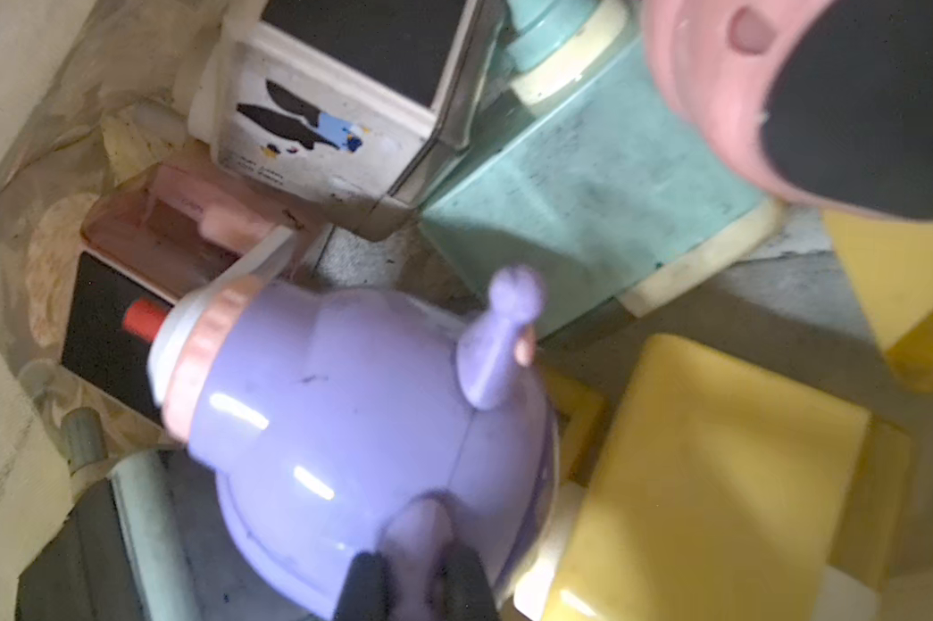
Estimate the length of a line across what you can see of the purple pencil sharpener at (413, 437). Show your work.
Real size ≈ 7.2 cm
Edges: (227, 272), (532, 543)
Size in the image = √((532 − 227)² + (543 − 272)²) = 408 px
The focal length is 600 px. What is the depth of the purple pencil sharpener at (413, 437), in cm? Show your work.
Depth = focal length × real size / size in the image = 600 × 7.2 / 408 = 10.6 cm
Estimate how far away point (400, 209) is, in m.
0.17
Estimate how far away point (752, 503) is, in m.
0.14
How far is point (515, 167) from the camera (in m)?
0.15
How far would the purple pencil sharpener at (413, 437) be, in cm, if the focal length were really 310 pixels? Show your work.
Depth = focal length × real size / size in the image = 310 × 7.2 / 408 = 5.5 cm
